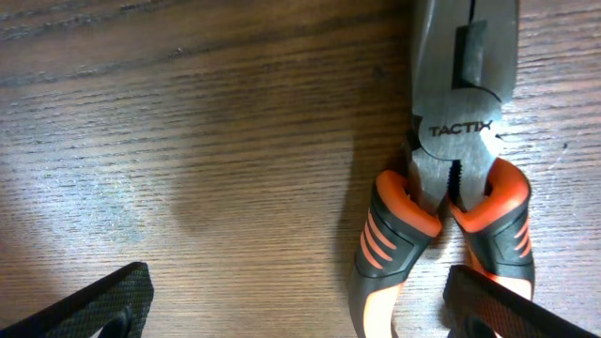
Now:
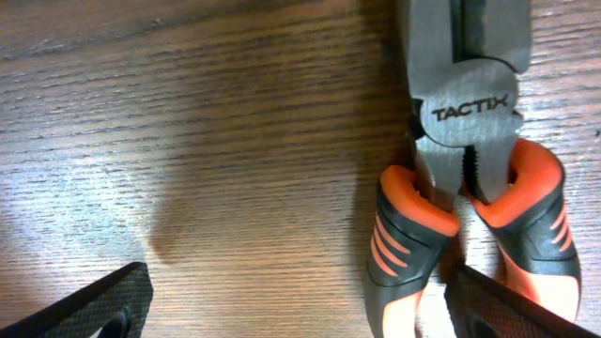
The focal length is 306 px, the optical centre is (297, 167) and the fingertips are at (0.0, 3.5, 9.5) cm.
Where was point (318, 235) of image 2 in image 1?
[318, 234]
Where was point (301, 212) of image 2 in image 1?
[304, 214]
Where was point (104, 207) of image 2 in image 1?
[126, 209]
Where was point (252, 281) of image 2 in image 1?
[258, 276]
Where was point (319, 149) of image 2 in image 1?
[320, 158]
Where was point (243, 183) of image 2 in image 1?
[252, 188]
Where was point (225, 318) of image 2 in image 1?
[233, 310]
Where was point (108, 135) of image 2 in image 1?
[132, 146]
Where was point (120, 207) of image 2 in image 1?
[141, 208]
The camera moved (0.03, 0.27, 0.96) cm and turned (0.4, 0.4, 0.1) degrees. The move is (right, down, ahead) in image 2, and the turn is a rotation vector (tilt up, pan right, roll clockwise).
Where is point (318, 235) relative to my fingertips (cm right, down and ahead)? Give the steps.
Match in image 1: (318, 234)
Lens distortion: small
With the camera's turn undone = (318, 234) rotated by (-0.4, -0.4, -0.1) degrees = (316, 236)
Shift in x = 316 - 318 = -2 px, too small to triangulate
Depth ≈ 9.1 cm
Right of the camera = (x - centre x) × depth / focal length = (318 - 297) × 9.1 / 306 = 0.6 cm
Down from the camera = (y - centre y) × depth / focal length = (235 - 167) × 9.1 / 306 = 2.0 cm
From the fingertips = (right, down, depth) - fingertips = (0.6, 2.0, 9.1) - (0.0, 3.5, 9.5) = (0.6, -1.5, -0.4) cm
Is that point where the fingertips would close? maybe
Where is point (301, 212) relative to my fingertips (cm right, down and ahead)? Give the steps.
Match in image 1: (304, 214)
Lens distortion: small
With the camera's turn undone = (304, 214) rotated by (-0.4, -0.4, -0.1) degrees = (302, 216)
Shift in y = 216 - 212 = 4 px, too small to triangulate
Depth ≈ 8.6 cm
Right of the camera = (x - centre x) × depth / focal length = (301 - 297) × 8.6 / 306 = 0.1 cm
Down from the camera = (y - centre y) × depth / focal length = (212 - 167) × 8.6 / 306 = 1.3 cm
From the fingertips = (right, down, depth) - fingertips = (0.1, 1.3, 8.6) - (0.0, 3.5, 9.5) = (0.1, -2.2, -0.9) cm
Is that point where the fingertips would close? no
